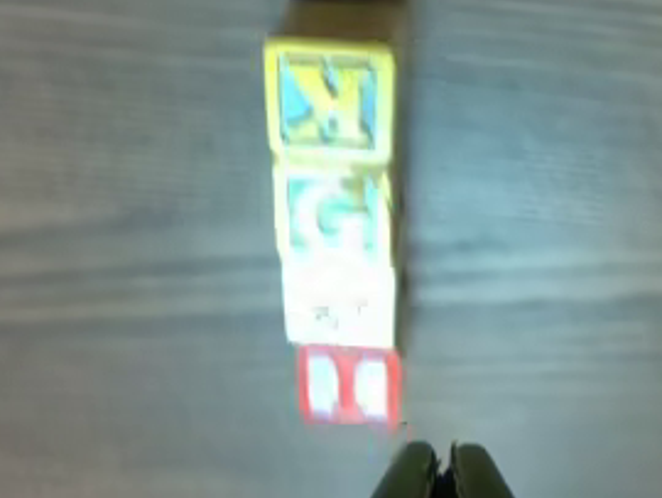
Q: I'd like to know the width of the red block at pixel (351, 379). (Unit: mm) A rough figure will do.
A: Looks like 30 mm.
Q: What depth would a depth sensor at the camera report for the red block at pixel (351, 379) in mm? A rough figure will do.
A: 229 mm.
